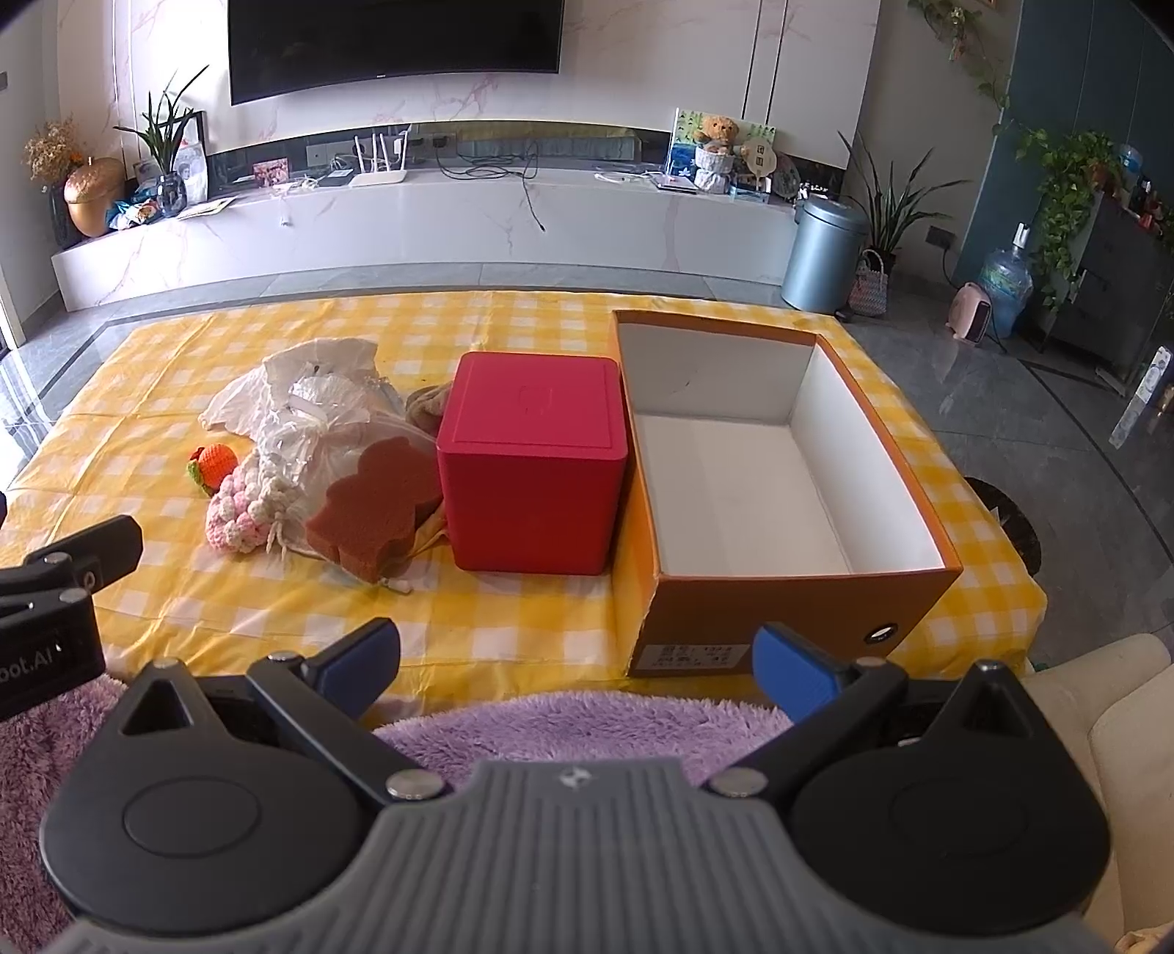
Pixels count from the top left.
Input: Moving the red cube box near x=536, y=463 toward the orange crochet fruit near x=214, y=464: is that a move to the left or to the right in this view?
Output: Left.
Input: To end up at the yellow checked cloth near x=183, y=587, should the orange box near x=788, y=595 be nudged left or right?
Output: Left.
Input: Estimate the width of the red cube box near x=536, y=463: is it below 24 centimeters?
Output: Yes.
